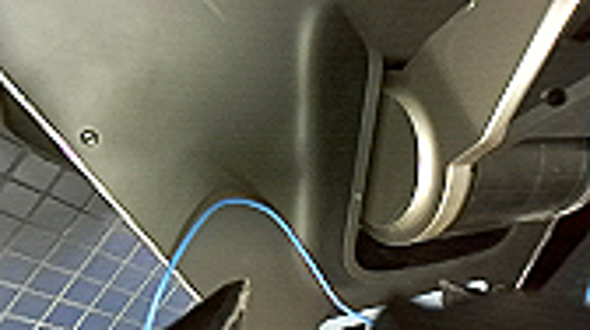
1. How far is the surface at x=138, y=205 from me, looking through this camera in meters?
0.204 meters.
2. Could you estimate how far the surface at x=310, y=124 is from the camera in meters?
0.234 meters.
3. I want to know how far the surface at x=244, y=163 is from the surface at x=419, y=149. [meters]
0.117 meters.
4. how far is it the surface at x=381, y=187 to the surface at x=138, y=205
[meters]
0.164 meters.
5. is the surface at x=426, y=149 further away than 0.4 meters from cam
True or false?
False.
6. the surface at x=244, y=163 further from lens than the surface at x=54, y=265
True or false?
False.
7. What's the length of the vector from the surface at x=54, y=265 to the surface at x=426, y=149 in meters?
0.567 meters.
